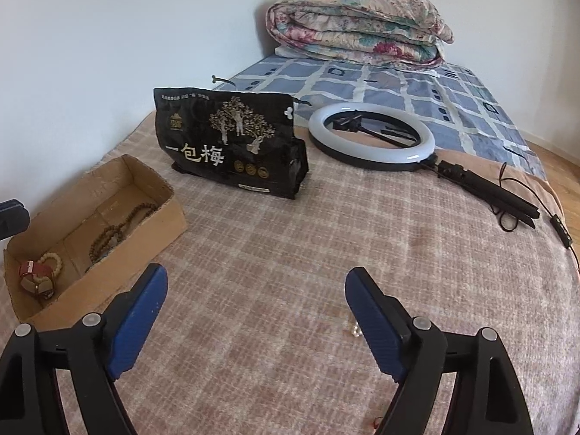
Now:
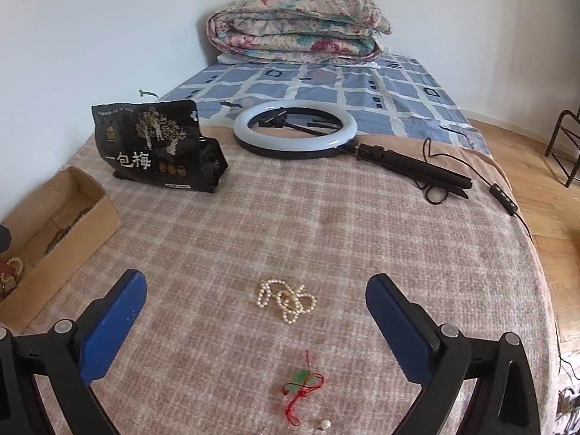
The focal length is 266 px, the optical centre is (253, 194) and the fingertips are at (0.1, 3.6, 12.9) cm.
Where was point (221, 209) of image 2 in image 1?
[307, 220]
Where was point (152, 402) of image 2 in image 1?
out of view
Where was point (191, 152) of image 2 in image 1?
[278, 153]
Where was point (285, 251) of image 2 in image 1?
[378, 275]
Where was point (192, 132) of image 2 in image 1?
[283, 130]
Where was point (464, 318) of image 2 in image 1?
[528, 350]
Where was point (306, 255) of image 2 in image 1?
[399, 279]
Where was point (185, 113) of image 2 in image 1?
[277, 109]
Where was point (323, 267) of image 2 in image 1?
[416, 294]
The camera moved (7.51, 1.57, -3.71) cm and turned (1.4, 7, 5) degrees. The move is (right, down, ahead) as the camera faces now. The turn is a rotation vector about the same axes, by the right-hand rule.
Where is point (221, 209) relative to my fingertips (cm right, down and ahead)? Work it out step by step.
In image 1: (307, 220)
Lens distortion: small
With the camera's turn undone = (307, 220) rotated by (-1.4, -7, -5) degrees = (276, 223)
Shift in x = 276 − 221 = 55 px
Pixels from centre = 276 − 253 = 23 px
Depth = (focal length × move right − pixels from centre × move ahead) / shift = (266 × 7.51 − 23 × (-3.71)) / 55 = (1997.66 − (-85.33)) / 55 = 2082.99 / 55 = 37.9 cm
Right of the camera = (x − centre x) × depth / focal length = (221 − 253) × 37.9 / 266 = -4.6 cm
Down from the camera = (y − centre y) × depth / focal length = (209 − 194) × 37.9 / 266 = 2.1 cm
Offset = (right, down, depth) − fingertips = (-4.6, 2.1, 37.9) − (0.1, 3.6, 12.9) = (-4.7, -1.5, 25.0) cm
Is that point where the fingertips would close? no
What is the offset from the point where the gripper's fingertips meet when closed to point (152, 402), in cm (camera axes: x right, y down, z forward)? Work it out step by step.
In image 1: out of view, so can't triangulate
Estimated depth ≈ 18.1 cm
Right of the camera ≈ -9.6 cm
Down from the camera ≈ 19.8 cm
Offset = (right, down, depth) − fingertips = (-9.6, 19.8, 18.1) − (0.1, 3.6, 12.9) = (-9.7, 16.2, 5.2) cm
Is that point where the fingertips would close? no
